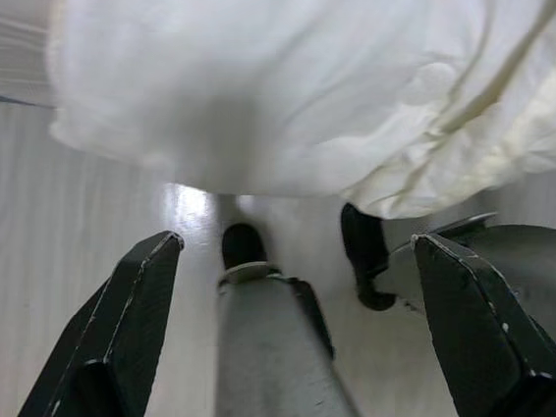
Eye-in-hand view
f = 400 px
Input: distance camera the spot at pixel column 327, row 257
Report lengths in cm.
Output: 68.9 centimetres
Input: camera to the spot at pixel column 392, row 123 distance pls
Report lengths in cm.
Output: 24.3 centimetres
Input: Where along the depth axis is the spot at pixel column 538, row 355, counting from the camera? Report lengths in cm.
Output: 6.8 centimetres
Input: Does the spot at pixel column 356, row 251 appear deeper in the image than the spot at pixel column 508, row 325?
Output: Yep
Input: What depth does the camera see the spot at pixel column 349, row 234 at? Report lengths in cm.
Output: 64.5 centimetres
Input: What depth would a depth sensor at the camera report for the spot at pixel column 481, row 94? Report lengths in cm.
Output: 24.1 centimetres
Input: how far away is the spot at pixel column 327, row 257 from the spot at pixel column 356, row 251
Report lengths in cm.
Output: 6.8 centimetres
